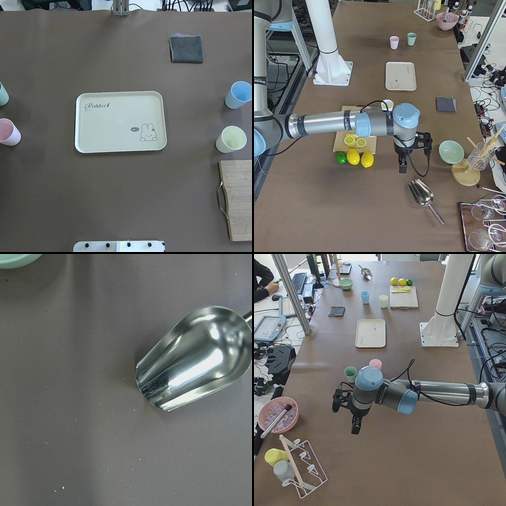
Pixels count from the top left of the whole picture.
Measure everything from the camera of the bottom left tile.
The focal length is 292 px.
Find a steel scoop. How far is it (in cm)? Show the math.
Location: (196, 356)
Endpoints: (205, 307), (251, 361)
Size in pixels = √((251 - 205)² + (361 - 307)²) = 71 px
Real size ≈ 8.5 cm
Distance = focal length × real size / size in pixels = 292 × 8.5 / 71 = 35.0 cm
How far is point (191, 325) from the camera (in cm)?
35.5
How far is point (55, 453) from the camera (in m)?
0.37
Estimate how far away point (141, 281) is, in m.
0.38
